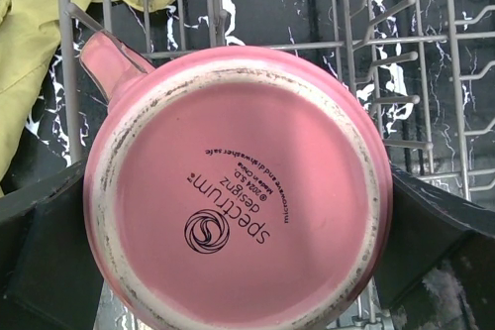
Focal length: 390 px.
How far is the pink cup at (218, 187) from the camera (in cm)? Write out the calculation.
Physical size ≈ 8.2 cm
Endpoints: (85, 187), (391, 187)
Size in the image = 391 − 85 = 306 px
Depth = focal length × physical size ÷ size in the image = 390 × 8.2 ÷ 306 = 10.5 cm
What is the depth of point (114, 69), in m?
0.138
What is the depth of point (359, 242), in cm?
10.4
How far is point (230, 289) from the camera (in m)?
0.100
